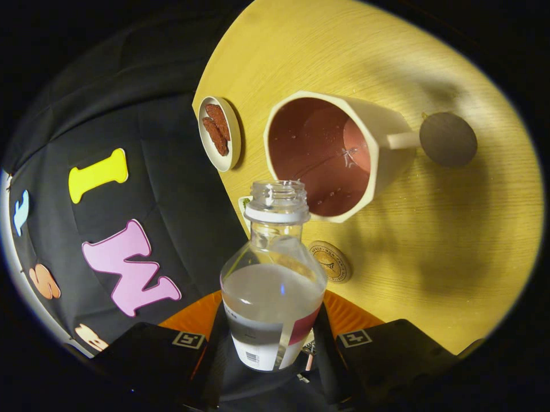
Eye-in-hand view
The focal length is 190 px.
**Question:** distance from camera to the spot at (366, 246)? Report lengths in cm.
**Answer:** 21.7 cm

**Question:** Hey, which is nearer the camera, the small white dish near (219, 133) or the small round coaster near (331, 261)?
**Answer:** the small round coaster

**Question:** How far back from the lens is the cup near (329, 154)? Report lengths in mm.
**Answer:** 162 mm

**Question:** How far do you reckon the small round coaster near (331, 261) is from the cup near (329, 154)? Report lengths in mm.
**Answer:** 200 mm

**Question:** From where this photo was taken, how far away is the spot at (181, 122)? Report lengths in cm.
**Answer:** 66.2 cm

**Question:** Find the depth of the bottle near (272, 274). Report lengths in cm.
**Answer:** 8.7 cm

